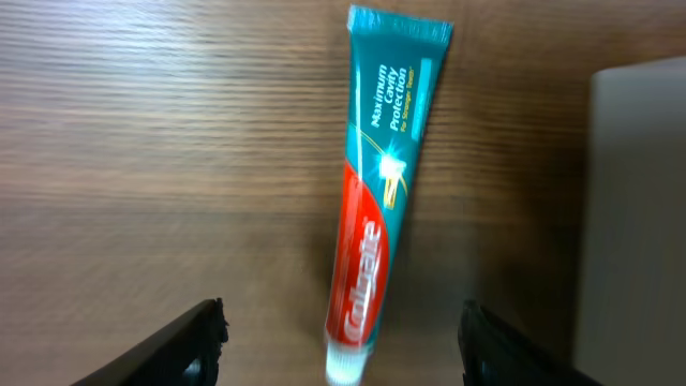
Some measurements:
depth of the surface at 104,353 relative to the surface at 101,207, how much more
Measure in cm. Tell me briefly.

That's about 2.4cm.

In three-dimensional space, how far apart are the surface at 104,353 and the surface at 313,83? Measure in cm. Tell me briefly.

Estimated: 16.0cm.

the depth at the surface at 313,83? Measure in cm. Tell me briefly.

It's about 12.7cm away.

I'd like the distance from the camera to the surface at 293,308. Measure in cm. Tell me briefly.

I'd say 15.8cm.

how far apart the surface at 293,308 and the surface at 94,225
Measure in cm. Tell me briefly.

9.0cm

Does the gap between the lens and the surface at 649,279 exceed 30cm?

No.

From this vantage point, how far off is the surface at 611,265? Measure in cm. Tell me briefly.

Looks like 15.3cm.

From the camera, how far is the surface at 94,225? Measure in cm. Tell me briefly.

Depth: 14.3cm.

